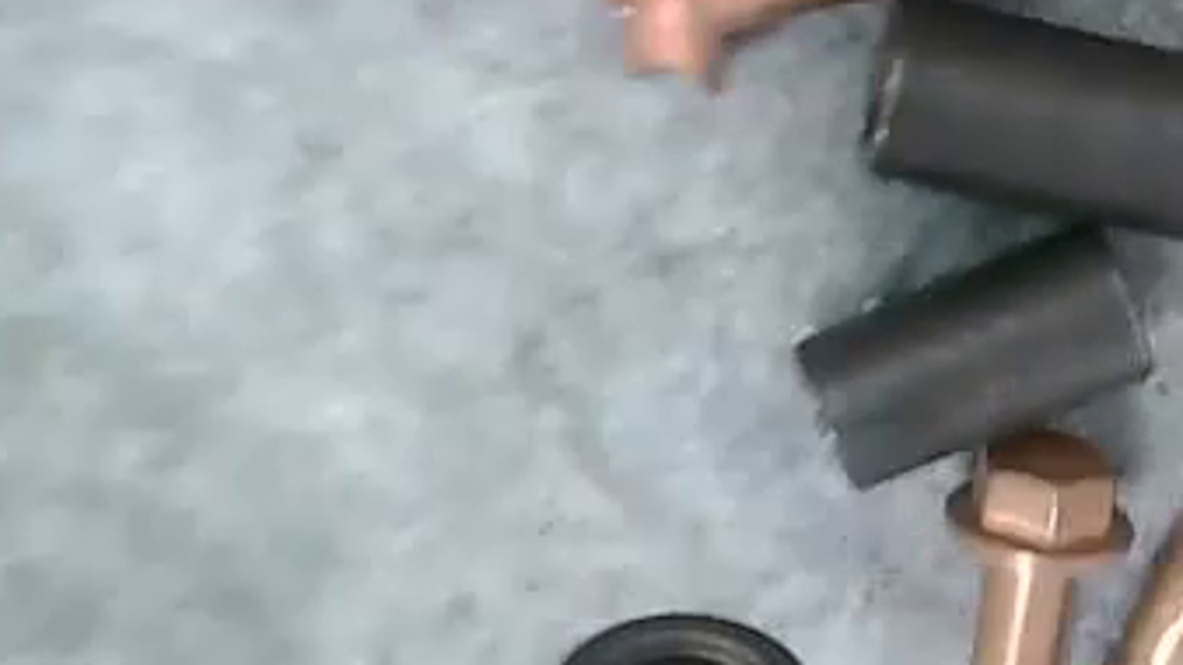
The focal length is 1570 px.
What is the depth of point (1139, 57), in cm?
15.2
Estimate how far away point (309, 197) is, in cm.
17.2
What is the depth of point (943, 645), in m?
0.192
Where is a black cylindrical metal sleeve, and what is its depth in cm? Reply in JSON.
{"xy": [1002, 106], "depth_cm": 15.0}
